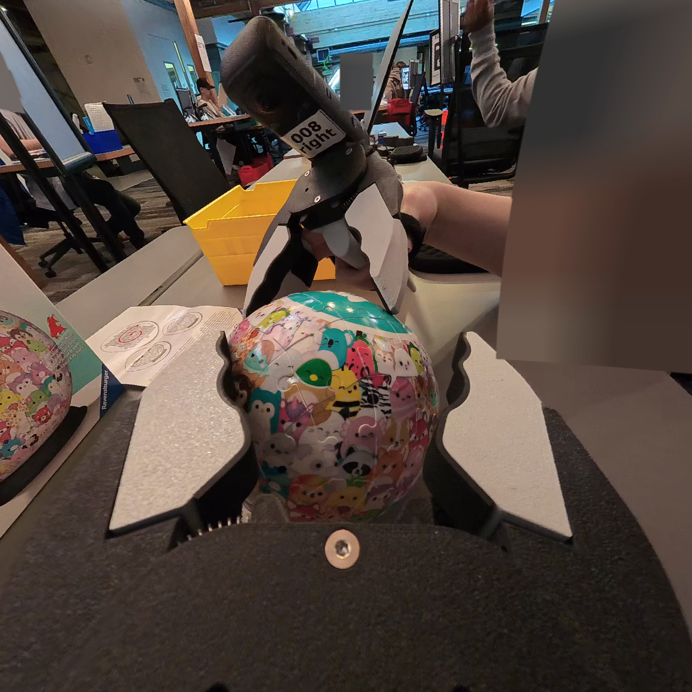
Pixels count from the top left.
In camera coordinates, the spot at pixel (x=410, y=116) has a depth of 396.6 centimeters.
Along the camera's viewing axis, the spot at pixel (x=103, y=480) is 6.3 centimeters out.
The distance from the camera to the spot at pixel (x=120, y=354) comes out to 33.7 centimeters.
